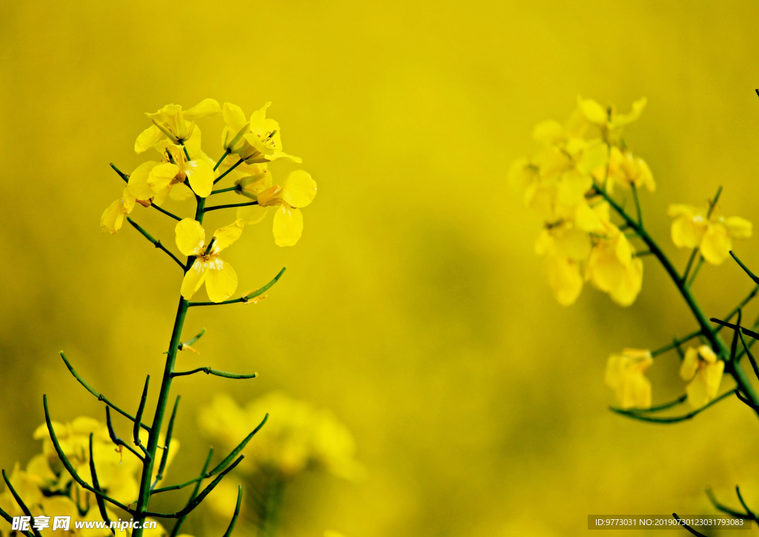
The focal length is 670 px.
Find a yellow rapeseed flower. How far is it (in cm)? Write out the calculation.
Pixel: (175, 124)
Opposite edges: (134, 143), (218, 102)
Apparent size = √((218 - 134)² + (143 - 102)²) = 93 px
Real size ≈ 2.6 cm
Distance from the camera = focal length · real size / apparent size = 670 · 2.6 / 93 = 18.7 cm
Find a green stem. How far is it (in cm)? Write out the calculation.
Pixel: (231, 206)
Opposite edges: (206, 210), (257, 202)
Apparent size = √((257 - 206)² + (210 - 202)²) = 52 px
Real size ≈ 1.4 cm
Distance from the camera = focal length · real size / apparent size = 670 · 1.4 / 52 = 18.0 cm
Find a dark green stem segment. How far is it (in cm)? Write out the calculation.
Pixel: (247, 296)
Opposite edges: (190, 305), (286, 269)
Apparent size = √((286 - 190)² + (305 - 269)²) = 103 px
Real size ≈ 2.8 cm
Distance from the camera = focal length · real size / apparent size = 670 · 2.8 / 103 = 18.2 cm
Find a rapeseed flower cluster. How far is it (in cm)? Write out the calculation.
Pixel: (204, 171)
Opposite edges: (135, 150), (313, 179)
Apparent size = √((313 - 135)² + (179 - 150)²) = 180 px
Real size ≈ 5.2 cm
Distance from the camera = focal length · real size / apparent size = 670 · 5.2 / 180 = 19.4 cm
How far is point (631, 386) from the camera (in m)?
0.27
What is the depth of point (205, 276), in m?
0.18
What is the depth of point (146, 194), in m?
0.18
